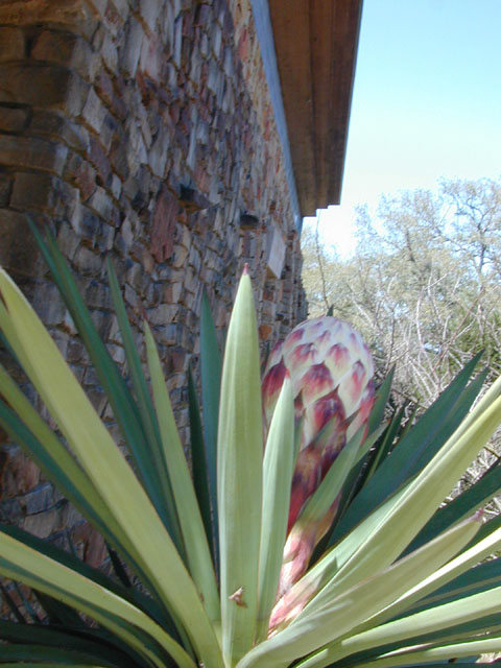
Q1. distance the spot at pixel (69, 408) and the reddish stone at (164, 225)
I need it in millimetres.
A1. 2755 millimetres

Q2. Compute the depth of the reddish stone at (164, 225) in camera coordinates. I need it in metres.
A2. 4.352 metres

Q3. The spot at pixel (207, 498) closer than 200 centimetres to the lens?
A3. No

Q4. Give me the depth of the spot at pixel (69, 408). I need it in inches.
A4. 65.8 inches

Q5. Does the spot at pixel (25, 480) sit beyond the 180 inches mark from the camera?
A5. No

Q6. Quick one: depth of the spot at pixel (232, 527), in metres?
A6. 1.929 metres

